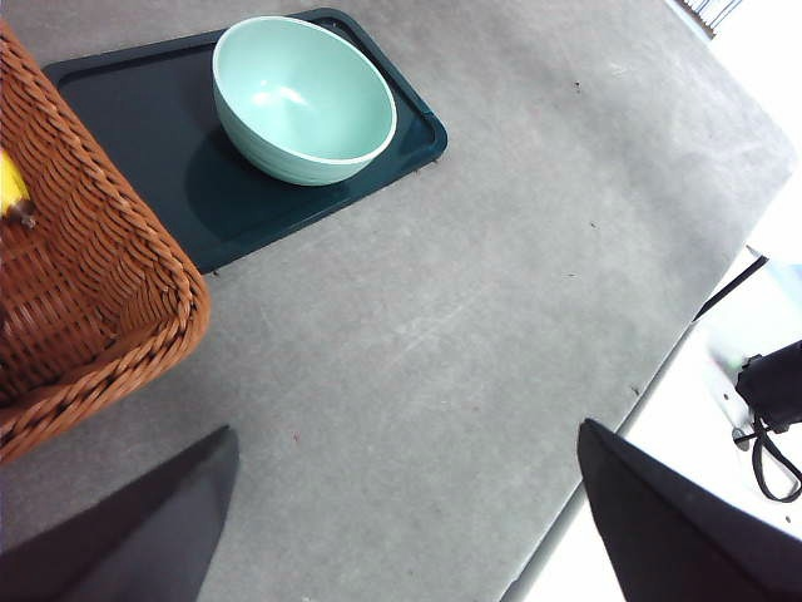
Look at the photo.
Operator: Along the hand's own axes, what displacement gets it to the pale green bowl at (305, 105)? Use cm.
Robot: Left: 8.0 cm / up: 5.9 cm / forward: 34.6 cm.
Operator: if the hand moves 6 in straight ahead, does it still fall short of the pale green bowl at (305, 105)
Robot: Yes.
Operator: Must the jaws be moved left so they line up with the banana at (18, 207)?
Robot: Yes.
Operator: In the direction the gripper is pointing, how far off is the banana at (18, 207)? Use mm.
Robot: Roughly 162 mm.
